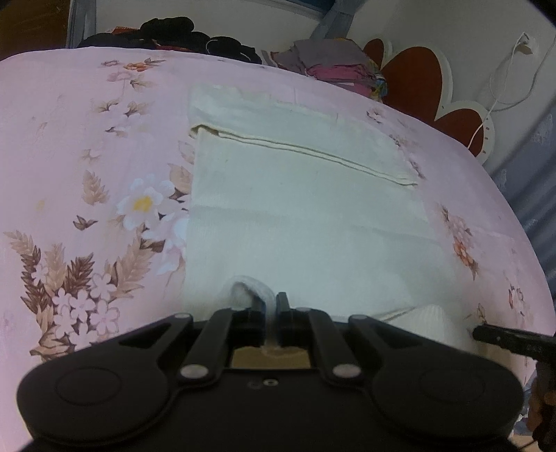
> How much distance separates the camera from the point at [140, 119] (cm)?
About 29.3 cm
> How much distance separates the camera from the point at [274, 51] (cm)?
About 166.3 cm
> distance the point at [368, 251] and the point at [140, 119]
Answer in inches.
About 13.3 in
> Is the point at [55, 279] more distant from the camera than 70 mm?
Yep
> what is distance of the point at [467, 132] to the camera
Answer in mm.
About 948 mm
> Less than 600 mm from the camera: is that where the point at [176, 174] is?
Yep
